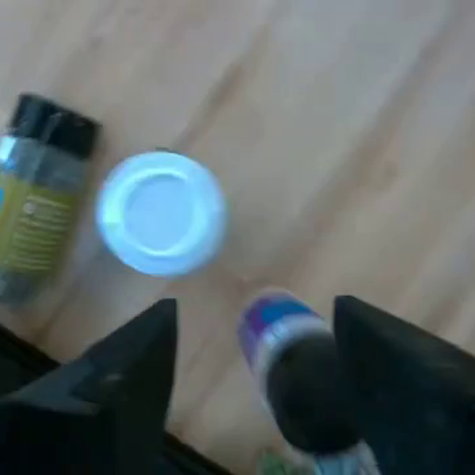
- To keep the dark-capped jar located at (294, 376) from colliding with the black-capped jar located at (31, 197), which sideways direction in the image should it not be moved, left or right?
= left
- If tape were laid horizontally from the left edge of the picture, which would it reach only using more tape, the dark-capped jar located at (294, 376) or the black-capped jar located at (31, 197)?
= the dark-capped jar
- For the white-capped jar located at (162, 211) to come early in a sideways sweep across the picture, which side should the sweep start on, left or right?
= left
